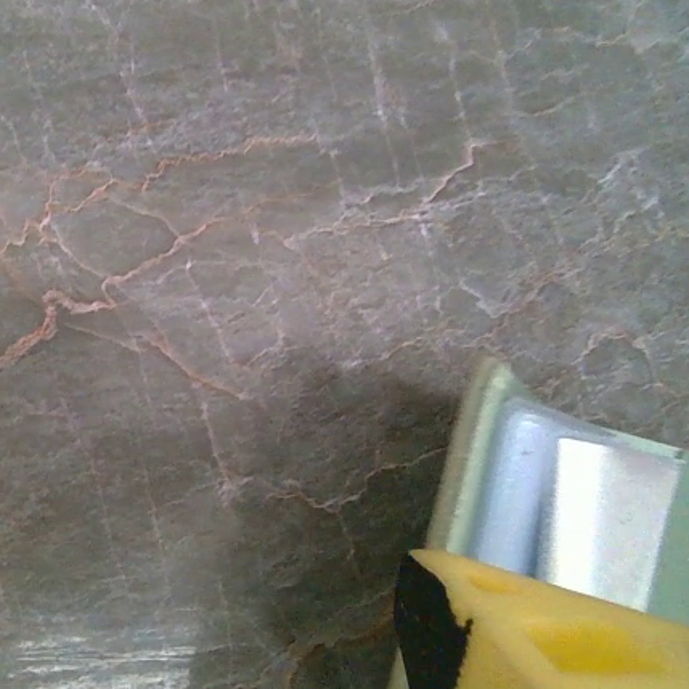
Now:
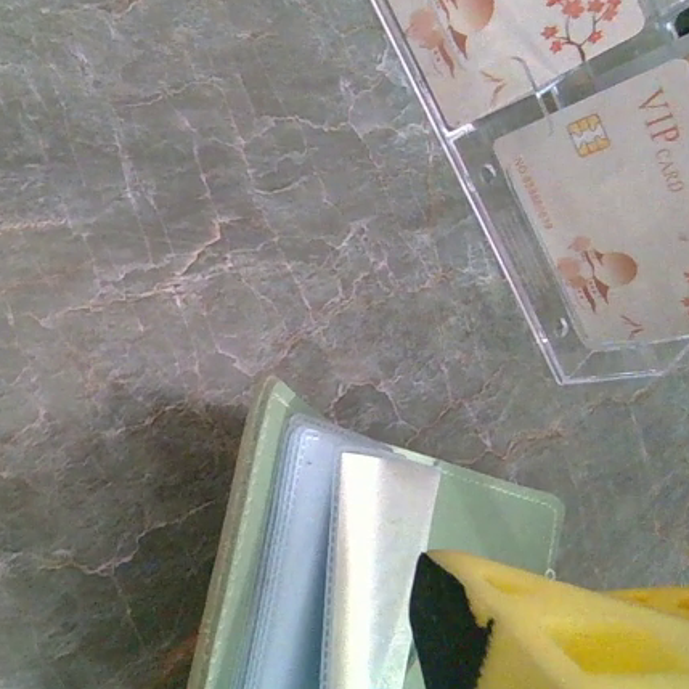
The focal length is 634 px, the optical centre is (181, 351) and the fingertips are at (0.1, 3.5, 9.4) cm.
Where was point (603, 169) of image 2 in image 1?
out of view
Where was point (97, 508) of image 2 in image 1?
[328, 441]
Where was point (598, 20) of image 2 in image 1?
out of view
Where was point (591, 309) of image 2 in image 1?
out of view
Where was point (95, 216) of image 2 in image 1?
[344, 133]
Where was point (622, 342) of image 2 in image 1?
out of view
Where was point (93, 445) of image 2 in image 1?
[329, 375]
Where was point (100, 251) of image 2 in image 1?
[347, 171]
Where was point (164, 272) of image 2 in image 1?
[411, 197]
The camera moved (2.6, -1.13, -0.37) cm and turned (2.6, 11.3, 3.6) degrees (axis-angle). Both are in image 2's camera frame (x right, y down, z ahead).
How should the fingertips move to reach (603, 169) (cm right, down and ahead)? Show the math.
In image 1: out of view, so can't triangulate
Depth ≈ 19.5 cm
Right of the camera ≈ 13.1 cm
Down from the camera ≈ -5.7 cm
Offset = (right, down, depth) - fingertips = (13.1, -5.7, 19.5) - (0.1, 3.5, 9.4) = (13.0, -9.2, 10.1) cm
Is that point where the fingertips would close? no
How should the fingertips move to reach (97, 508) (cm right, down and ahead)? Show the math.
In image 1: (328, 441)
Lens distortion: small
With the camera's turn undone = (328, 441) rotated by (-2.6, -11.3, -3.6) degrees = (207, 462)
Disparity in x = 207 - 97 = 110 px
Pixels from centre = 207 - 181 = 26 px
Depth = (focal length · move right - pixels from centre · move ahead) / disparity = (634 · 2.6 - 26 · (-0.37)) / 110 = (1648.4 - (-9.62)) / 110 = 1658.02 / 110 = 15.1 cm
Right of the camera = (x - centre x) · depth / focal length = (97 - 181) · 15.1 / 634 = -2.0 cm
Down from the camera = (y - centre y) · depth / focal length = (508 - 351) · 15.1 / 634 = 3.7 cm
Offset = (right, down, depth) - fingertips = (-2.0, 3.7, 15.1) - (0.1, 3.5, 9.4) = (-2.1, 0.2, 5.7) cm
Is that point where the fingertips would close? no
